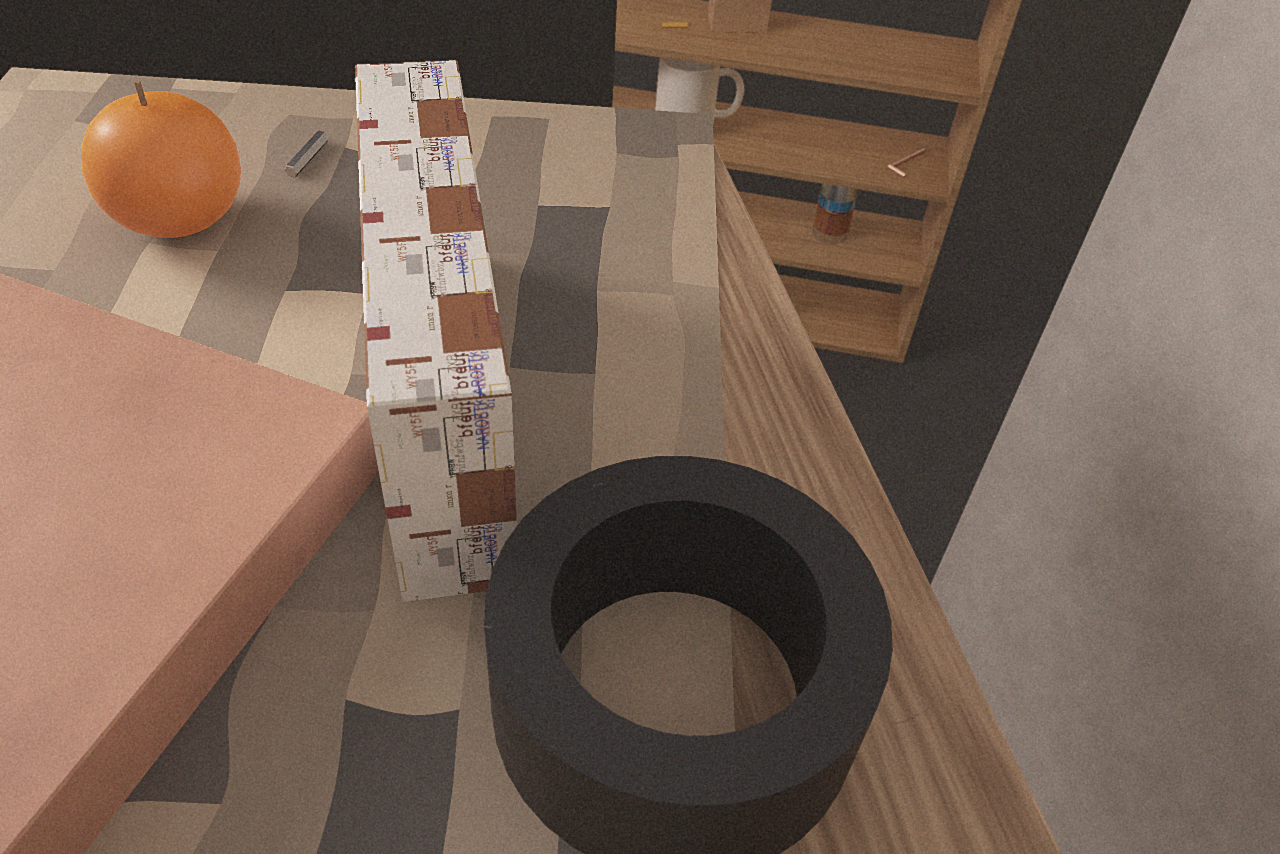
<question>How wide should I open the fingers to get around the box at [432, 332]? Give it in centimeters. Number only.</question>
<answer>3.8</answer>
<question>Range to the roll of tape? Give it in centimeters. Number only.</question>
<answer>33.8</answer>
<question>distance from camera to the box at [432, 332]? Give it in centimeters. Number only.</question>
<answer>30.0</answer>
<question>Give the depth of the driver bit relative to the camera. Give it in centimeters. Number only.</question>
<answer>50.6</answer>
